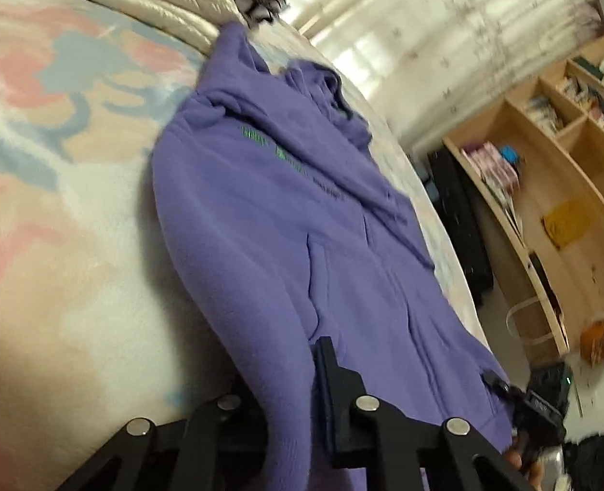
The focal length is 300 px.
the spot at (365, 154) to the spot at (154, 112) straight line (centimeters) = 47.6
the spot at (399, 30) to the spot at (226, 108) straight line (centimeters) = 142.0
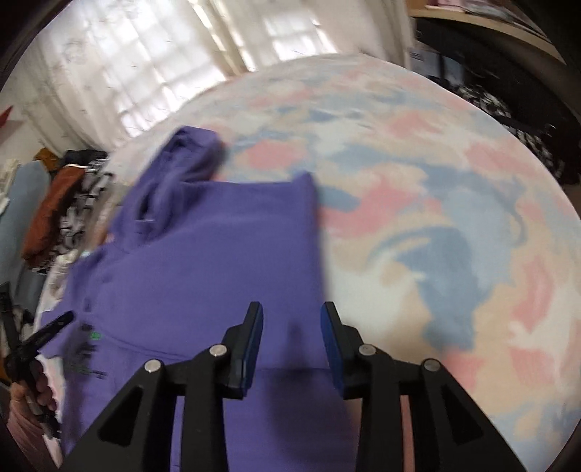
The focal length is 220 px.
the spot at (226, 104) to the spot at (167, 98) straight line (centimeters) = 72.1
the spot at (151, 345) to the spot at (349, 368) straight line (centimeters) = 21.9
